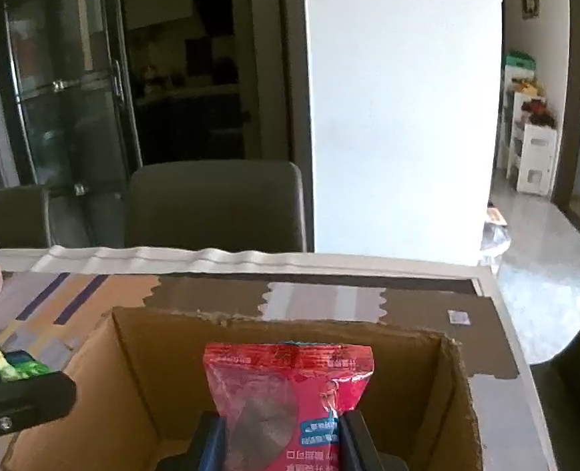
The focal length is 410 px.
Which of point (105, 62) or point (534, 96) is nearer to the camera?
point (105, 62)

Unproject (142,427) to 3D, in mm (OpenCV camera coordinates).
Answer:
(-122, 153, 295)

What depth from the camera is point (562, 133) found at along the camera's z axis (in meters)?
2.728

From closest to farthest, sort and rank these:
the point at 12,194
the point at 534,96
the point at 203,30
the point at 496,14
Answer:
1. the point at 12,194
2. the point at 496,14
3. the point at 203,30
4. the point at 534,96

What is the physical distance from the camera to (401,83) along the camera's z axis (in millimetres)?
1186

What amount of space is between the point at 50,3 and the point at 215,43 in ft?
4.790

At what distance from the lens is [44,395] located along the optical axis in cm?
11.8

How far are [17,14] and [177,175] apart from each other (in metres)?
1.524

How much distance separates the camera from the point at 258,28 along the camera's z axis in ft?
4.504

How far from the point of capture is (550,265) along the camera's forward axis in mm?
2025

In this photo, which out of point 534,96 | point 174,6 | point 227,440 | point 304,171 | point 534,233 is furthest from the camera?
point 534,96

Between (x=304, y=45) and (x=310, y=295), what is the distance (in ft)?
3.075

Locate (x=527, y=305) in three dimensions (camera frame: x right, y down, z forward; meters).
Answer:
(1.129, 0.284, 1.702)

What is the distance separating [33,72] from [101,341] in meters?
1.856

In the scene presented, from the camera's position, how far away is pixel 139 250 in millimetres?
692

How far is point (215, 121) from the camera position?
2980 millimetres

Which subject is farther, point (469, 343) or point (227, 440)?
point (469, 343)

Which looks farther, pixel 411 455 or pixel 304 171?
pixel 304 171

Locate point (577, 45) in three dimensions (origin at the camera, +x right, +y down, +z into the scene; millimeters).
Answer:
(2203, -1616, 2391)

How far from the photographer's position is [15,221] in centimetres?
80.5

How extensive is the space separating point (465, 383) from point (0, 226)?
3.308 feet

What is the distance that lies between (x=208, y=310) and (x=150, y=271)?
16.0 centimetres

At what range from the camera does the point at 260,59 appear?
4.683 ft
